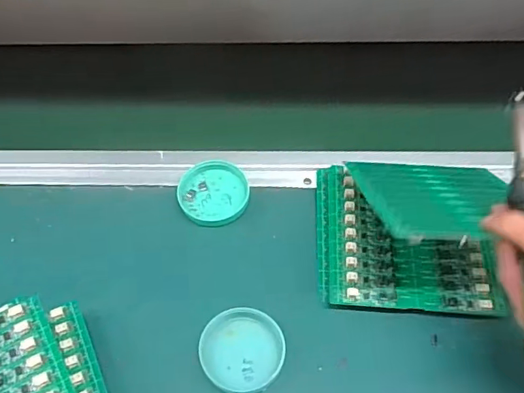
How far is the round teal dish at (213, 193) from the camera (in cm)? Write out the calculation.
Edge pixels: (176, 193), (250, 193)
Real span ~ 7.1 cm
Span in pixels = 250 - 176 = 74 px
Focal length ~ 480 px
Depth = focal length * real span / span in pixels = 480 * 7.1 / 74 = 46.1 cm
